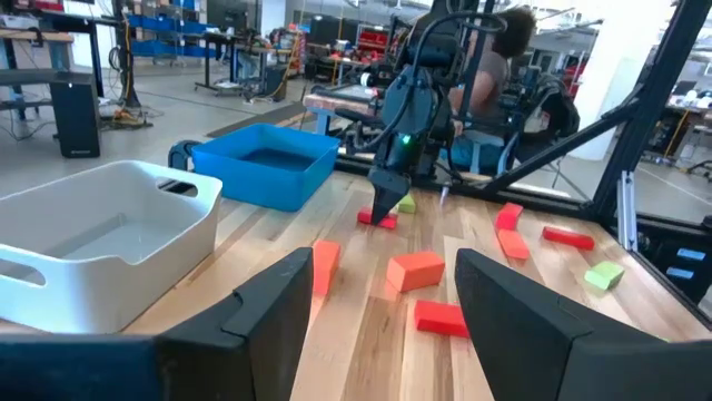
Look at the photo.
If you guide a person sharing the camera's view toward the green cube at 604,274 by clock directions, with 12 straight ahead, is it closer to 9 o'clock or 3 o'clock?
3 o'clock.
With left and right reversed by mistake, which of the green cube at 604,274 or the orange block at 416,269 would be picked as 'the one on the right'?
The orange block.
